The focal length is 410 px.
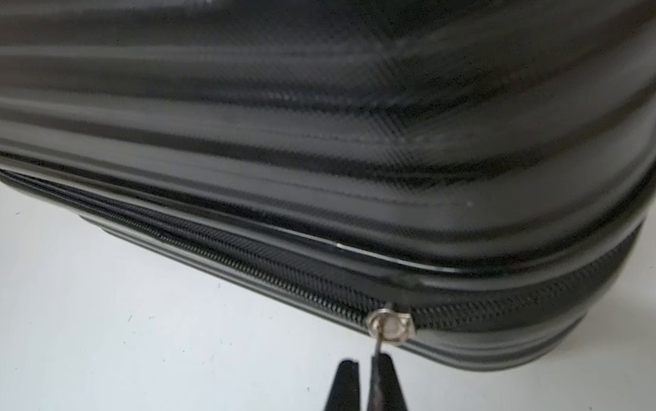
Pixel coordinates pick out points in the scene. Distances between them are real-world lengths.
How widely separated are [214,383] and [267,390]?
34 millimetres

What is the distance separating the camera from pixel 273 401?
0.758 feet

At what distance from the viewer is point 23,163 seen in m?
0.193

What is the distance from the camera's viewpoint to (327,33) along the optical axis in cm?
5.6

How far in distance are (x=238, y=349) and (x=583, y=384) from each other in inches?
7.06

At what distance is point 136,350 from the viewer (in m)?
0.279

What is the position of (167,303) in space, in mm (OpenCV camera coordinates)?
(-106, 59, 287)

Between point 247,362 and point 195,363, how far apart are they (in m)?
0.035

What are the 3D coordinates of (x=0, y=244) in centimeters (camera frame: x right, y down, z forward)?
(-29.1, 3.0, 38.6)

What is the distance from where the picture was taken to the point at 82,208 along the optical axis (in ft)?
0.643

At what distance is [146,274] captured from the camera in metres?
0.307

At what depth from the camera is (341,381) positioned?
0.087 metres

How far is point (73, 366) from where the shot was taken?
0.291 meters

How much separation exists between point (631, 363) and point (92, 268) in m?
0.348

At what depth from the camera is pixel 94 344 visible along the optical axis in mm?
294

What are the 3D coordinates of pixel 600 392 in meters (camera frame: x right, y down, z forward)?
(0.120, 0.075, 0.181)

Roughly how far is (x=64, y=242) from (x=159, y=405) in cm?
17.8
